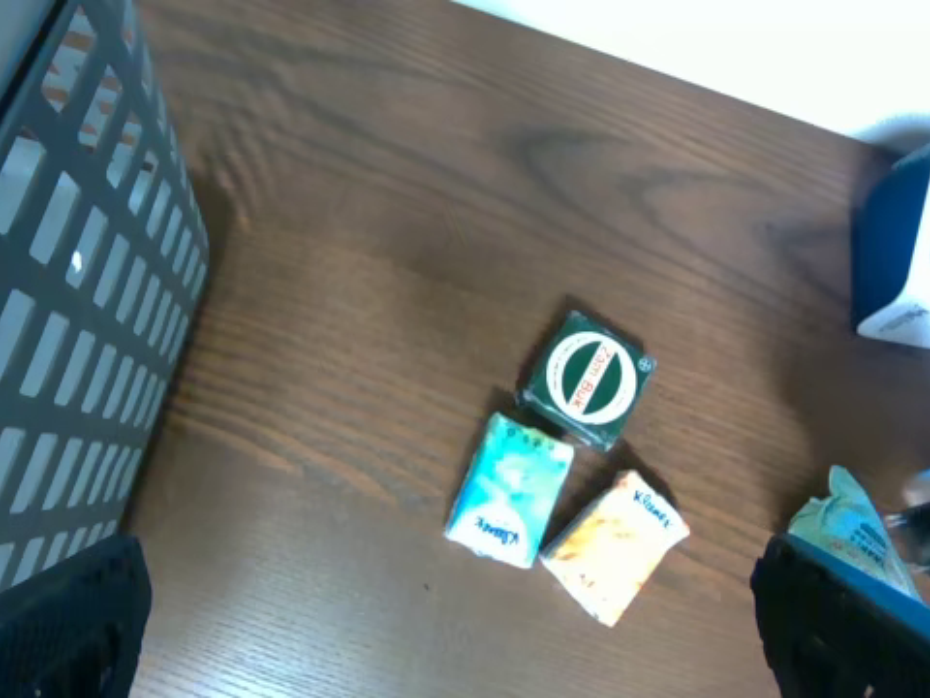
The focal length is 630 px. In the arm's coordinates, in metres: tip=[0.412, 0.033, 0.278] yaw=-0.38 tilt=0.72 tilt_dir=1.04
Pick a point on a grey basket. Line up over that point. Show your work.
Grey basket: pixel (18, 241)
Going straight down, the gripper lands at: (382, 530)
Gap right in the image ~ -0.104 m
Gap up in the image ~ 0.077 m
Image right, in the arm's axes = (cos(yaw), sin(yaw)) = (cos(-0.38), sin(-0.38)) = (0.929, -0.371)
Image up, in the arm's axes = (-sin(yaw), cos(yaw)) = (0.371, 0.929)
Move = gap right * image right + gap up * image up = -0.104 * (0.929, -0.371) + 0.077 * (0.371, 0.929) = (-0.068, 0.110) m
Target = tip + move = (0.412, 0.033) + (-0.068, 0.110) = (0.344, 0.143) m
Distance to move = sqrt((-0.068)**2 + 0.110**2) = 0.129 m
Already lined up (within 0.02 m)? 0.129 >= 0.02, so no
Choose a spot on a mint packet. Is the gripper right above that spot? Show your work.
Mint packet: pixel (522, 462)
Going straight down, the gripper lands at: (382, 530)
Gap right in the image ~ 0.076 m
Gap up in the image ~ 0.038 m
Image right, in the arm's axes = (cos(yaw), sin(yaw)) = (cos(-0.38), sin(-0.38)) = (0.929, -0.371)
Image up, in the arm's axes = (-sin(yaw), cos(yaw)) = (0.371, 0.929)
Move = gap right * image right + gap up * image up = 0.076 * (0.929, -0.371) + 0.038 * (0.371, 0.929) = (0.085, 0.007) m
Target = tip + move = (0.412, 0.033) + (0.085, 0.007) = (0.497, 0.040) m
Distance to move = sqrt(0.085**2 + 0.007**2) = 0.085 m
Lined up (within 0.02 m)? 0.085 >= 0.02, so no
